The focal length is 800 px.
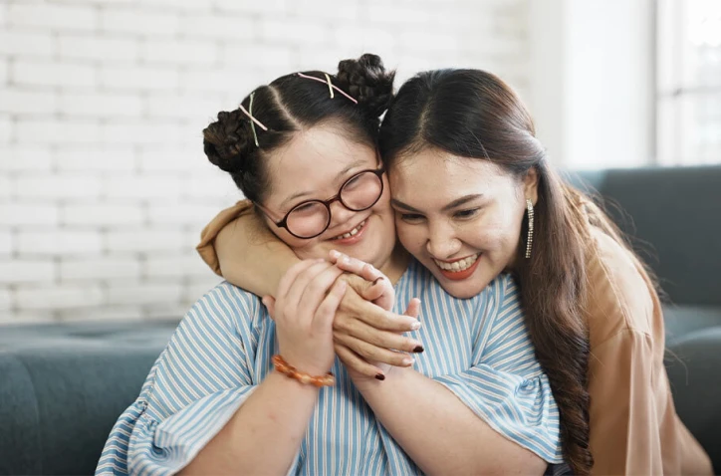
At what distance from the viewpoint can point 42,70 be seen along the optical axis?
252cm

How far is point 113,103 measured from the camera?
2621mm

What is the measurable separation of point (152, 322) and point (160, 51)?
908 mm

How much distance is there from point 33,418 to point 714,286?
2047 millimetres

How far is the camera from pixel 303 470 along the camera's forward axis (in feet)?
4.18

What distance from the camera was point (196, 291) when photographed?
2807mm

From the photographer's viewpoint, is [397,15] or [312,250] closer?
[312,250]

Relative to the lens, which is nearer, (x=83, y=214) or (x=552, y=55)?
(x=83, y=214)

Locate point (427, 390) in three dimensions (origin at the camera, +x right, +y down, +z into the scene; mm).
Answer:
(105, 238, 1241)

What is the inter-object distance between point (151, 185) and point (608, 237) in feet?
5.35

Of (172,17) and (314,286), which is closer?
(314,286)

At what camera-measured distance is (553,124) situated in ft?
10.8

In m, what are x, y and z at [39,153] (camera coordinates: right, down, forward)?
(-1.02, -0.27, 2.54)

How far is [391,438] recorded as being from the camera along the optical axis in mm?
1283

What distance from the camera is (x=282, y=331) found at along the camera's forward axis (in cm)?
119

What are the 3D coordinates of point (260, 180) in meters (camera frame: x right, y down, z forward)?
(-0.17, -0.10, 1.34)

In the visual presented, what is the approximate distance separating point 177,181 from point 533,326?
1.69 m

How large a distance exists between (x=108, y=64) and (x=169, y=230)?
58cm

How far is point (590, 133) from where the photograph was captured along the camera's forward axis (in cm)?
329

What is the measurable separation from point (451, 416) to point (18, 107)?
188cm

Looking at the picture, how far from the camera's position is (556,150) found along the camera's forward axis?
10.8 ft

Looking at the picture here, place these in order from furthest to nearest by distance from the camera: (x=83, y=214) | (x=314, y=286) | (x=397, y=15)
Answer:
1. (x=397, y=15)
2. (x=83, y=214)
3. (x=314, y=286)

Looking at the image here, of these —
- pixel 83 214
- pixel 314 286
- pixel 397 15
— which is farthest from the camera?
pixel 397 15
